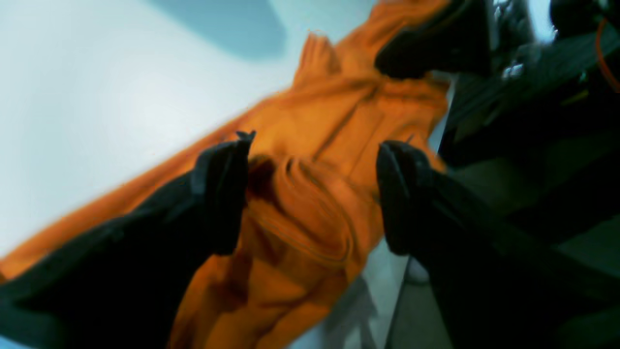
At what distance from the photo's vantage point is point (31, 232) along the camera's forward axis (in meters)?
0.13

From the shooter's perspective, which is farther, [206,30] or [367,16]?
[367,16]

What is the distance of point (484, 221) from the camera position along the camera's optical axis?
6.2 centimetres

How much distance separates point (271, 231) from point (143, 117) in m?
0.12

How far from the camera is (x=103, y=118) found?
0.17m

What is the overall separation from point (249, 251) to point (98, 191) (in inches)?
3.66

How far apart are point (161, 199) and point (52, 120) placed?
0.495 feet

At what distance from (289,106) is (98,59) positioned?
0.439 feet

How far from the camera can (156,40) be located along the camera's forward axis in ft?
0.65

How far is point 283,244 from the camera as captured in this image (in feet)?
0.53

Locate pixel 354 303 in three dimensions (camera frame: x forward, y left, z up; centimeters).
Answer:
(17.5, -2.6, -8.4)

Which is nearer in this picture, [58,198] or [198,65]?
[58,198]

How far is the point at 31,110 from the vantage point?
153 mm

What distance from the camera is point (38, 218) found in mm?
137

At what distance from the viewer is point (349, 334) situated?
0.549 feet

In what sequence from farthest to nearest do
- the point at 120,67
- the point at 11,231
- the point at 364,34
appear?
the point at 364,34
the point at 120,67
the point at 11,231

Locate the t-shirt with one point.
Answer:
(300, 208)

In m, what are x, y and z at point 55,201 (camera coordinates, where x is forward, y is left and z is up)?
(0.142, 0.142, -0.013)
